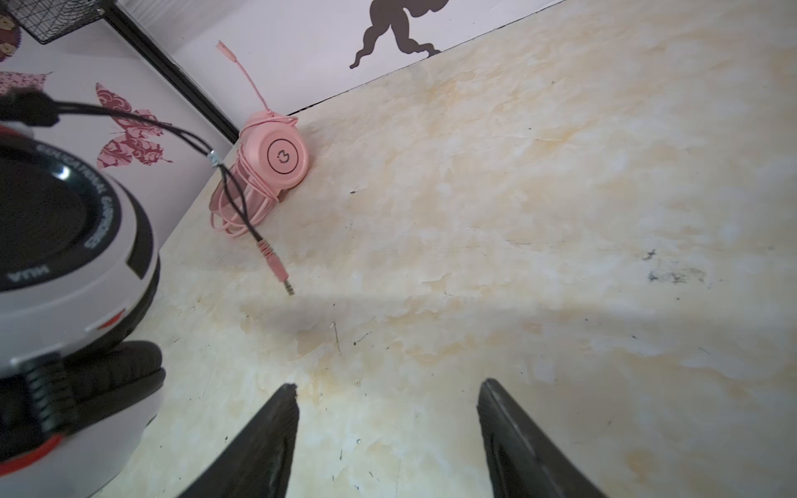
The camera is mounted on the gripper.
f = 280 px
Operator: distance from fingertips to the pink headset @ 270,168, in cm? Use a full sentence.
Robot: Right now, the pink headset @ 270,168 is 41.4 centimeters from the gripper tips.
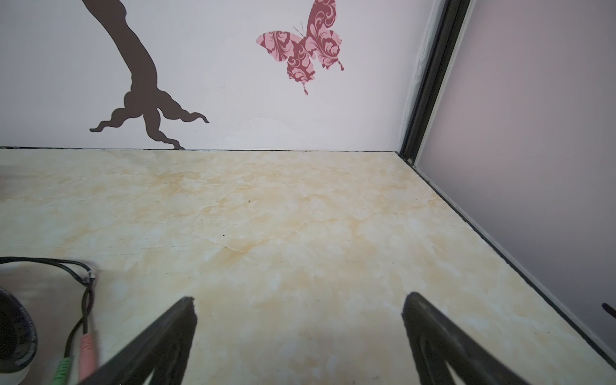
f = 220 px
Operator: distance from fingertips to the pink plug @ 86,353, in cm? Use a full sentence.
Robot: Right now, the pink plug @ 86,353 is 18.8 centimeters from the gripper tips.
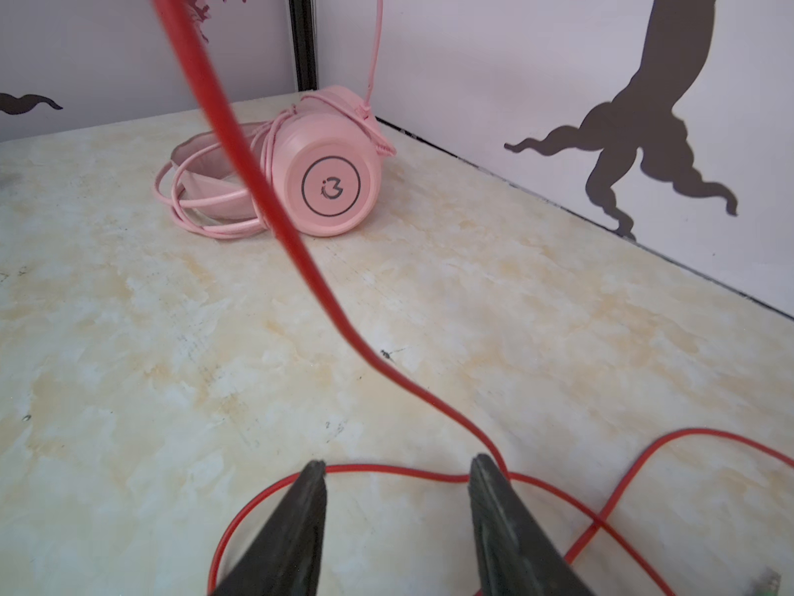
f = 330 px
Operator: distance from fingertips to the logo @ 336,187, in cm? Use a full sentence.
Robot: Right now, the logo @ 336,187 is 23.8 centimeters from the gripper tips.
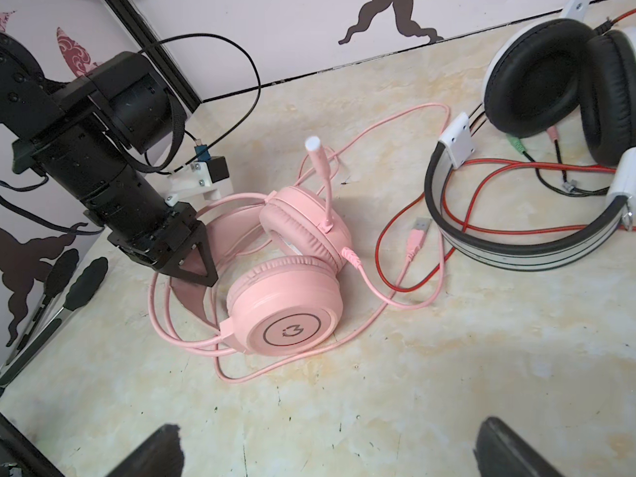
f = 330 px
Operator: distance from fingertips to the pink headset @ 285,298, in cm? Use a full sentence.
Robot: Right now, the pink headset @ 285,298 is 17.6 centimeters from the gripper tips.
